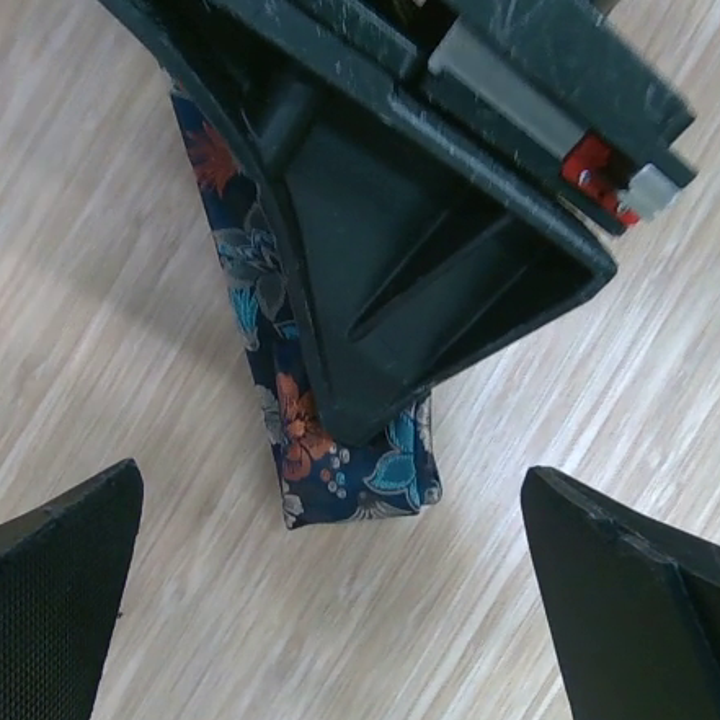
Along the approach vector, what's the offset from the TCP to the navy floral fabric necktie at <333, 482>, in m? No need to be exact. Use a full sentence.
Only counting the approach direction, the navy floral fabric necktie at <333, 482> is forward of the fingertip plane by 0.01 m.
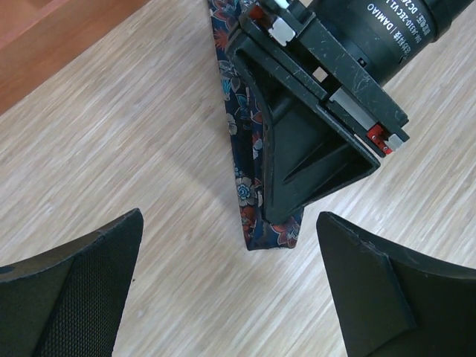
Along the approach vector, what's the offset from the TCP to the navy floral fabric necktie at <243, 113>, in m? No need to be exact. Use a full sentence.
Only counting the approach direction, the navy floral fabric necktie at <243, 113> is forward of the fingertip plane by 0.12 m.
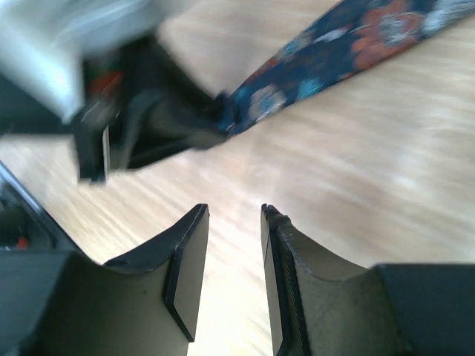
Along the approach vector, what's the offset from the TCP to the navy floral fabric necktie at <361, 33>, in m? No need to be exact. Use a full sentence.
Only counting the approach direction, the navy floral fabric necktie at <361, 33> is forward of the fingertip plane by 0.09 m.
